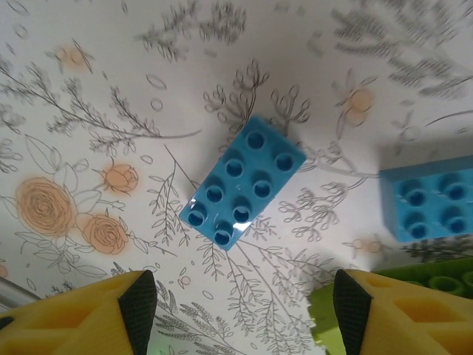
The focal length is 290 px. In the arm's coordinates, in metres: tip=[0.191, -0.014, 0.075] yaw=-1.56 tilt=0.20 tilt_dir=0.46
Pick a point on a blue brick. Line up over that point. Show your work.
Blue brick: pixel (242, 181)
Going straight down, the gripper lands at: (252, 223)
Offset right in the image ≈ -0.005 m
Offset up in the image ≈ 0.020 m
Image right, in the arm's axes = (cos(yaw), sin(yaw)) = (cos(-1.56), sin(-1.56)) = (0.011, -1.000)
Image up, in the arm's axes = (-sin(yaw), cos(yaw)) = (1.000, 0.011)
Move = offset right · image right + offset up · image up = -0.005 · (0.011, -1.000) + 0.020 · (1.000, 0.011) = (0.020, 0.005) m
Target = tip + move = (0.191, -0.014) + (0.020, 0.005) = (0.211, -0.009) m
Length of the move = √(0.020² + 0.005²) = 0.021 m
Lined up to begin with (within 0.02 m)? 0.021 ≥ 0.02, so no
